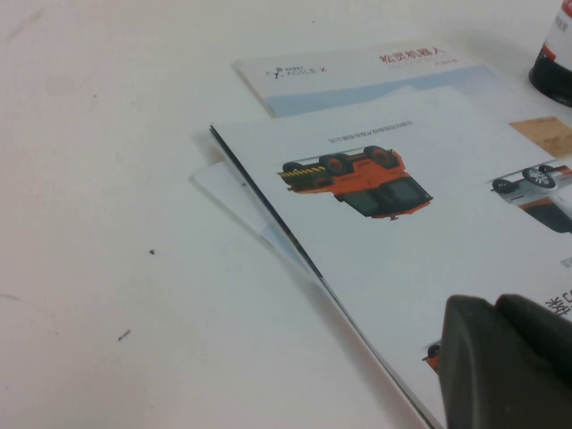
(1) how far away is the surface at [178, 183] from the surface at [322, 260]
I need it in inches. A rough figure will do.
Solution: 4 inches
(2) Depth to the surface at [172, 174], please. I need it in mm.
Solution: 311 millimetres
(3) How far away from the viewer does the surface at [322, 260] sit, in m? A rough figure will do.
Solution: 0.27 metres
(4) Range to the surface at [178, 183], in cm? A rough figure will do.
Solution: 31 centimetres
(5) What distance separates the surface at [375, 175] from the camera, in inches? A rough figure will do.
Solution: 13 inches
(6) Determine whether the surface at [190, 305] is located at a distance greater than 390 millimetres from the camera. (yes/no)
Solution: No
